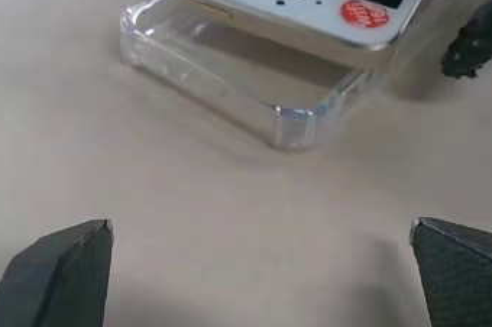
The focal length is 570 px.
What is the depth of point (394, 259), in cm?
10.7
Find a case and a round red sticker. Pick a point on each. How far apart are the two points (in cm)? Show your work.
Case: pixel (281, 93), depth ≈ 13.6 cm
Round red sticker: pixel (365, 16), depth ≈ 12.7 cm
Offset in the image plane ≈ 2.4 cm
Depth offset = 13.6 − 12.7 = 0.9 cm
Total distance = √(offset in the image plane² + depth offset²) = √(2.4² + 0.9²) = 2.6 cm
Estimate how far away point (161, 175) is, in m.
0.122
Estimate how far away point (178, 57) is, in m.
0.139
